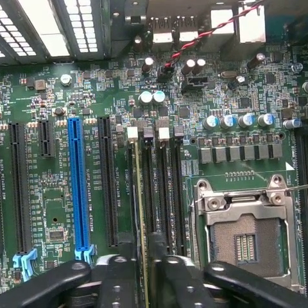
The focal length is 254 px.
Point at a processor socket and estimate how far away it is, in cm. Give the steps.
Location: (244, 237)
Edges: (191, 239), (294, 232)
Size in pixels = √((294 − 191)² + (239 − 232)²) = 103 px
Real size ≈ 7.7 cm
Depth = focal length × real size ÷ size in pixels = 254 × 7.7 ÷ 103 = 19.0 cm
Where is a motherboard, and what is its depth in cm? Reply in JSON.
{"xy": [60, 211], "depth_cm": 18.0}
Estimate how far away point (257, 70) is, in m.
0.186
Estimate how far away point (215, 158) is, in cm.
17.9
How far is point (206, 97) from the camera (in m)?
0.184
